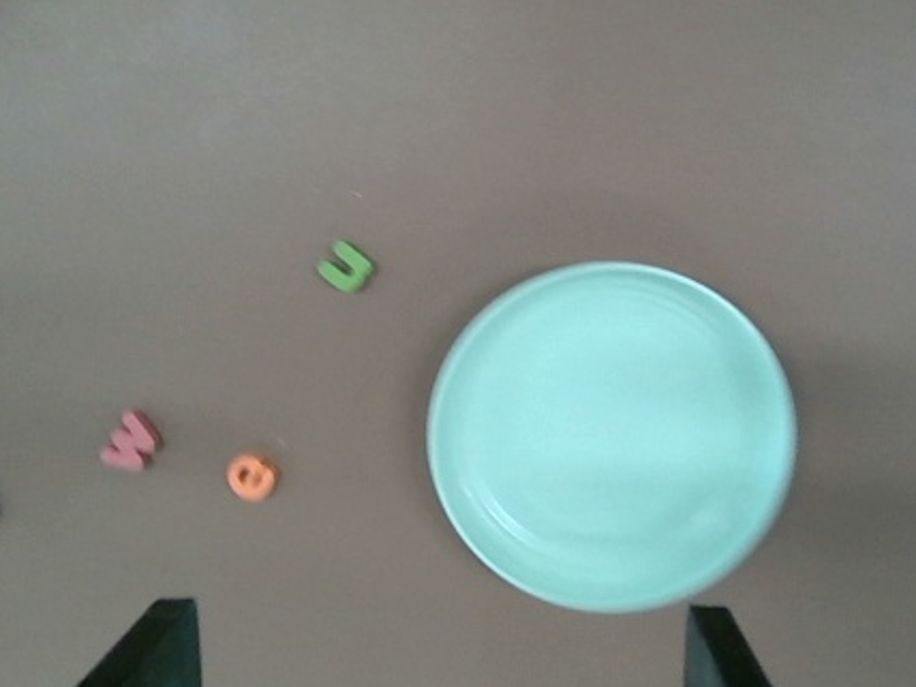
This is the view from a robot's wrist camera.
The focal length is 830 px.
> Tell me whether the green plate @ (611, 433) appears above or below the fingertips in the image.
Above
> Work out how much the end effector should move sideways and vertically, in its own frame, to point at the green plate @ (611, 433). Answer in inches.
Right: 2.9 inches, then down: 1.5 inches
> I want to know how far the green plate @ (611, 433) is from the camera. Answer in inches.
Roughly 18.6 inches
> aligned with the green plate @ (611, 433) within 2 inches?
No
